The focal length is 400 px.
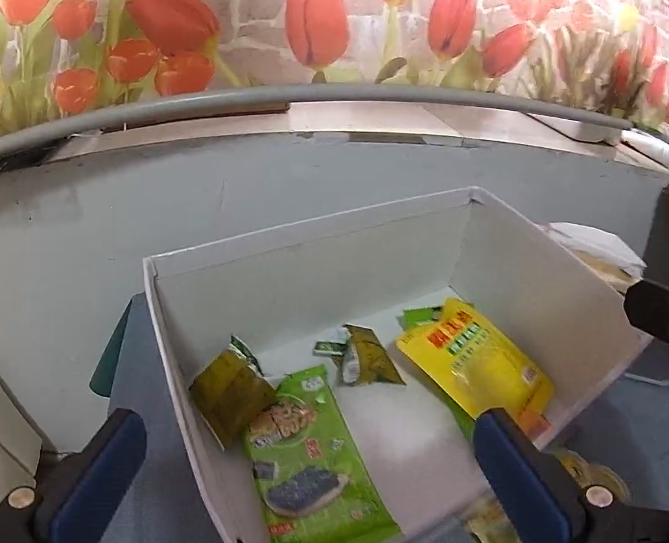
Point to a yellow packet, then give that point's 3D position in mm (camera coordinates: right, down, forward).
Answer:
[476, 360], at (112, 69, 294)

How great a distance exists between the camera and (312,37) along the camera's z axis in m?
0.328

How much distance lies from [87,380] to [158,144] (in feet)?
1.399

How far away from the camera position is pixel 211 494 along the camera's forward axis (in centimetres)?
13.2

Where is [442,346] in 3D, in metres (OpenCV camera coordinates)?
(0.084, 0.057, 0.298)

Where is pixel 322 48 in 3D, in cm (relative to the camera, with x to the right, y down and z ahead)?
(-0.9, -21.3, 33.7)

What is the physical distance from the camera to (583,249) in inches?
12.29

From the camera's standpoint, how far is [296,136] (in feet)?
1.328

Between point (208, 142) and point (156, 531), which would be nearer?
point (156, 531)

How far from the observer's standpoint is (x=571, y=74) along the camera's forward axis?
0.418 meters

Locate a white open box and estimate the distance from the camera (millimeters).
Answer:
(306, 236), 280 millimeters

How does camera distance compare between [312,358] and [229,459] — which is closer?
[229,459]

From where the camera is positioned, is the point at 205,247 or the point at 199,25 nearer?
the point at 205,247

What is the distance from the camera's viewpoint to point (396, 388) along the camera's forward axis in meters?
0.301

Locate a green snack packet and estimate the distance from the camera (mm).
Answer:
[314,470], 232 mm

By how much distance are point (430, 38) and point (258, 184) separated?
245 mm

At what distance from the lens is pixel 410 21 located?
0.338 m

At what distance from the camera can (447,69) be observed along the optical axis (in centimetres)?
38.3

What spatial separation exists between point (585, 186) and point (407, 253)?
14.83 inches

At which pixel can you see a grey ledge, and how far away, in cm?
[255, 101], 34.6 cm

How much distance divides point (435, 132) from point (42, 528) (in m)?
0.480
